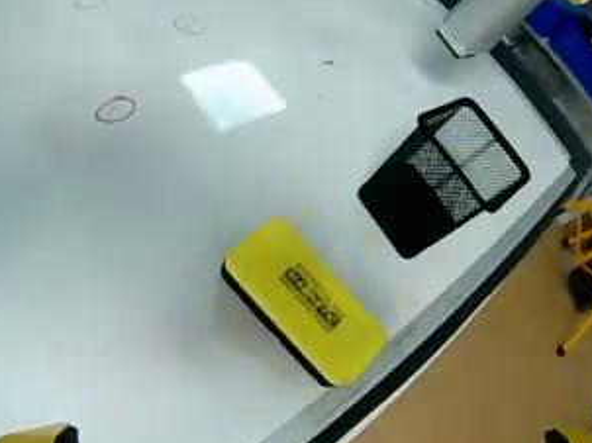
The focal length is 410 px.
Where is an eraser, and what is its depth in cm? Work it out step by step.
Pixel: (302, 300)
Edges: (246, 237), (364, 371)
Apparent size = √((364 - 246)² + (371 - 237)²) = 179 px
Physical size ≈ 11.1 cm
Depth = focal length · physical size / apparent size = 410 · 11.1 / 179 = 25.4 cm
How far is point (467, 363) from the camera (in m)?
1.282
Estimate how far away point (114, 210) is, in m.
0.253
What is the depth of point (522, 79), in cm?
56.0
